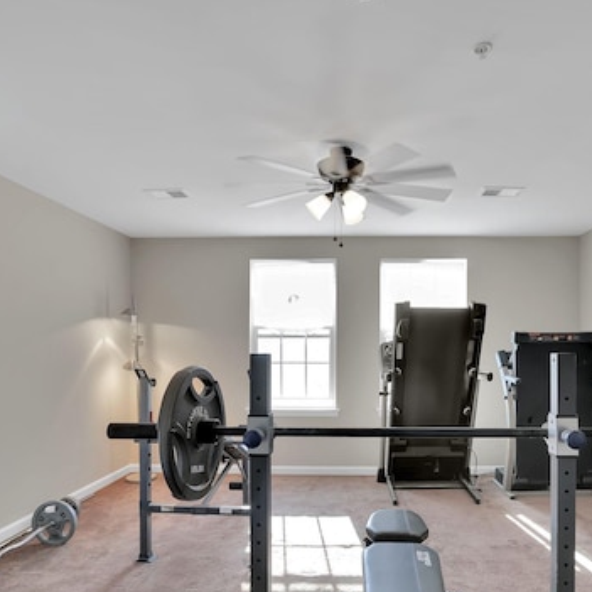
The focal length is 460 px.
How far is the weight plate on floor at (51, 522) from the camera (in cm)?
288.1
